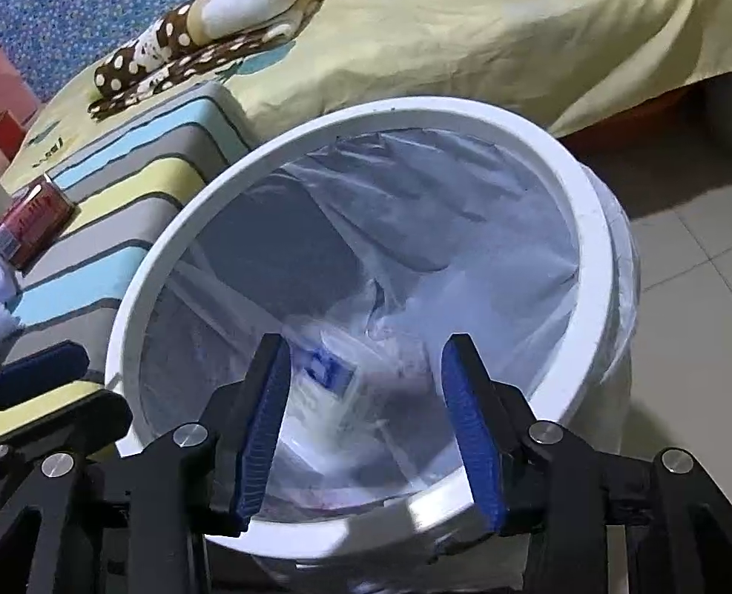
Between the surface at <529, 150> and the surface at <709, 161>, the distance is 0.826 m.
Of the surface at <180, 58> and the surface at <585, 405>, the more distant from the viewpoint is the surface at <180, 58>.
Along the camera's viewing axis, the surface at <82, 123> is 0.839 m out.
Between the surface at <200, 140> and the surface at <709, 161>, the one lying at greater depth is the surface at <709, 161>.
Between the surface at <480, 366> and the surface at <529, 150>, the lens is nearest to the surface at <480, 366>.
